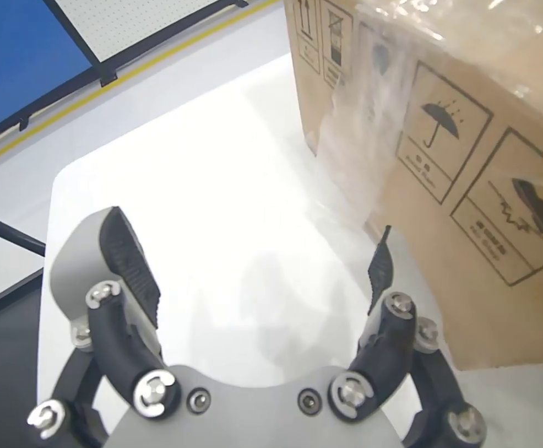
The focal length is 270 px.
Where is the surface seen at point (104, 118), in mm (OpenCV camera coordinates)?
(-1059, -674, 1559)

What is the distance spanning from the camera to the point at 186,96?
147.3 cm

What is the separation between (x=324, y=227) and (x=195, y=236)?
0.410 feet

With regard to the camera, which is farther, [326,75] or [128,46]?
[128,46]

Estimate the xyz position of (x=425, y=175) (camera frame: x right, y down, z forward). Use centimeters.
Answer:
(6.5, -2.0, 11.3)

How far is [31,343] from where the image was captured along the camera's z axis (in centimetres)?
47.5

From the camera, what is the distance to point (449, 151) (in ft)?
0.310

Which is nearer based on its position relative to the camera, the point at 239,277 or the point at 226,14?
the point at 239,277

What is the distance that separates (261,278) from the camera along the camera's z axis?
225 millimetres

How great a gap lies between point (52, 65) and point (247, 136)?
84.70 inches

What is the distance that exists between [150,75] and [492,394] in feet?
7.038

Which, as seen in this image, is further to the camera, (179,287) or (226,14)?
(226,14)

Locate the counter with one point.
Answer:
(226, 146)

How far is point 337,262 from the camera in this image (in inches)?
8.60

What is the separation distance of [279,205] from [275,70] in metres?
0.224

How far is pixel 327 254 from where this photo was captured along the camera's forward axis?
0.732 ft

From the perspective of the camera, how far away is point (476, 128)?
0.080 metres

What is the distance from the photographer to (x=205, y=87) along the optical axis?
4.838ft
